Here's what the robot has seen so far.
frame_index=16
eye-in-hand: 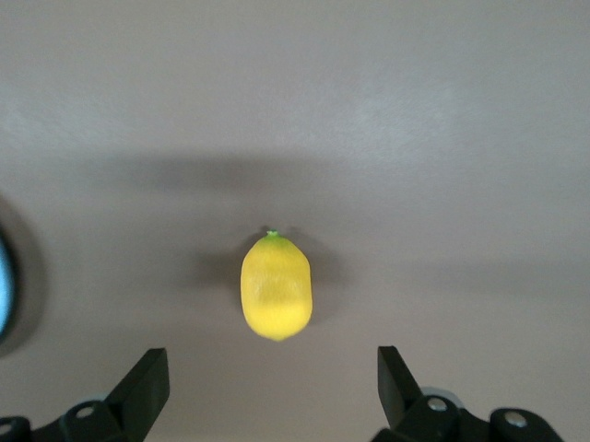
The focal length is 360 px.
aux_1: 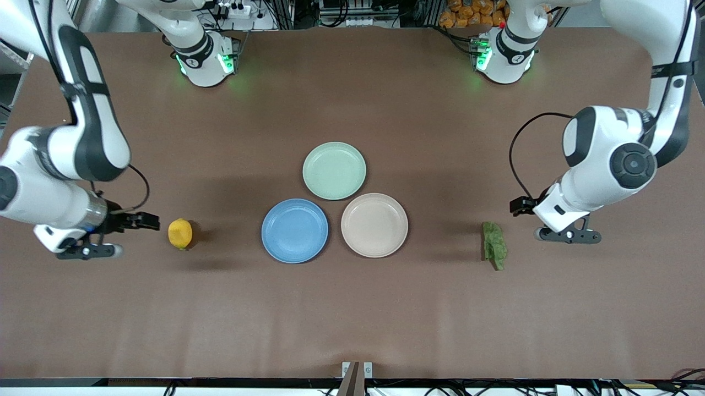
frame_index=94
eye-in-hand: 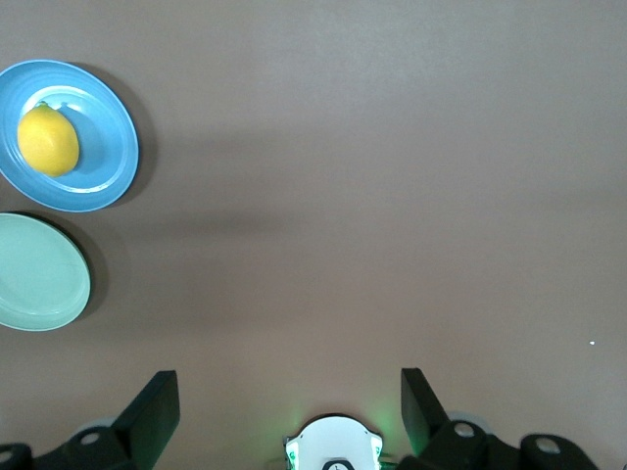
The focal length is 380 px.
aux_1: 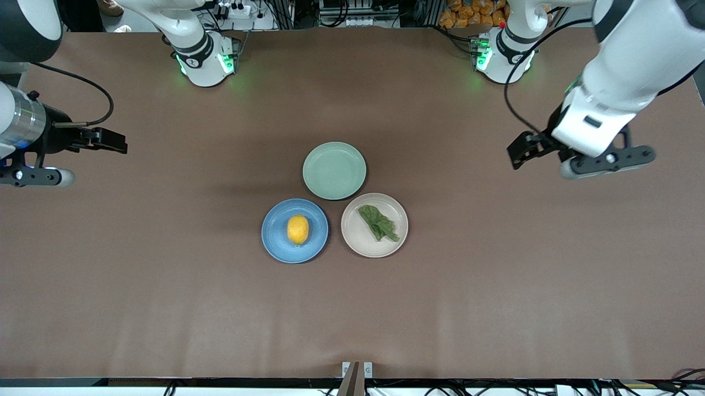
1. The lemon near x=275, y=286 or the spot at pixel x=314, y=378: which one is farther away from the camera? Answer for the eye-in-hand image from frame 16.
the spot at pixel x=314, y=378
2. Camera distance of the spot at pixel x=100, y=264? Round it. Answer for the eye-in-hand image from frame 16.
0.34 meters
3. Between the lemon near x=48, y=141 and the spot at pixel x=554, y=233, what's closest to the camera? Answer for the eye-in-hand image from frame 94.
the lemon near x=48, y=141
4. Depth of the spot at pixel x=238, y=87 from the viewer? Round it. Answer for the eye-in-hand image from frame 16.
0.30 meters
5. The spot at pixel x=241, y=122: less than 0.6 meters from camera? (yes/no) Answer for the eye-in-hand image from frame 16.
yes
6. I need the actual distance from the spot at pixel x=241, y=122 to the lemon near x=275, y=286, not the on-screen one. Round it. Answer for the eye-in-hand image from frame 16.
0.14 meters
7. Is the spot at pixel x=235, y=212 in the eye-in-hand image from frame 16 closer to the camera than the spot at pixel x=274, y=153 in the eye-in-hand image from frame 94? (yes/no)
yes
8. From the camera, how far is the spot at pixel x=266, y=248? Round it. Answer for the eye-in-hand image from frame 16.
0.29 meters
